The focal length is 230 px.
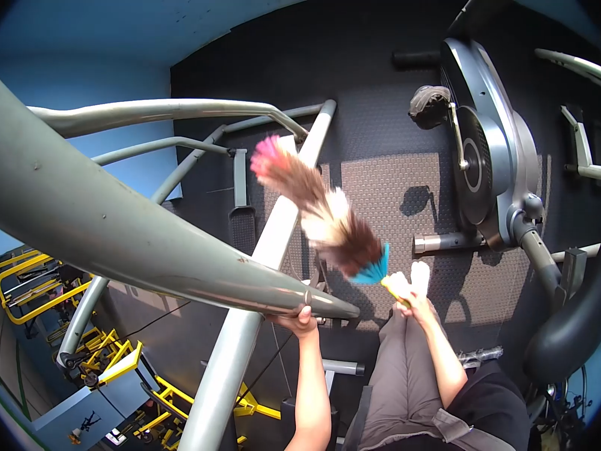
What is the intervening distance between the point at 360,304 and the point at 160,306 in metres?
1.733

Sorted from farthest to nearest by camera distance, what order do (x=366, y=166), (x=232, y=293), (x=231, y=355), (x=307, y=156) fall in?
(x=366, y=166), (x=307, y=156), (x=231, y=355), (x=232, y=293)

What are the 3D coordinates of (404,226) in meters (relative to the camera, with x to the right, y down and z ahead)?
(0.435, 0.005, 0.903)

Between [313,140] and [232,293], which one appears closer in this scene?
[232,293]

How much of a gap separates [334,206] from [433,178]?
0.634 m

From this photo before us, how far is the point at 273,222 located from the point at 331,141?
65.4cm

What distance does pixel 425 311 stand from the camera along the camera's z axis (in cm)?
40.3

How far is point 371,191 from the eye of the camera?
91.9cm

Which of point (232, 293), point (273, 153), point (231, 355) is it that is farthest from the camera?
point (273, 153)

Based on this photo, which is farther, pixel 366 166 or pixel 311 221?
pixel 366 166

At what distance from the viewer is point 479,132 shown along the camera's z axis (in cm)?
39.9

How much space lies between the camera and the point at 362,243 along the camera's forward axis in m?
0.403

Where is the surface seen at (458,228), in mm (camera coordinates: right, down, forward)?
(632, 17, 770)

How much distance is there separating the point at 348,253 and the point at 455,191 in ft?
2.040

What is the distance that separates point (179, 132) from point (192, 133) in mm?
115

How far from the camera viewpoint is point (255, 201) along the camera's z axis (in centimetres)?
115.2

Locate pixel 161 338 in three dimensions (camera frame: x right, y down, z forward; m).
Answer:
(-1.572, 1.297, 2.064)

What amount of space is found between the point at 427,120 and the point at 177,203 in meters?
1.407

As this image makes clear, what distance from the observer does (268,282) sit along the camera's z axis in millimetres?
198

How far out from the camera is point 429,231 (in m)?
0.870

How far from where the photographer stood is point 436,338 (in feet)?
1.230

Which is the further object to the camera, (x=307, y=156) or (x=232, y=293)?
(x=307, y=156)

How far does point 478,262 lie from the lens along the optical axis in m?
0.814
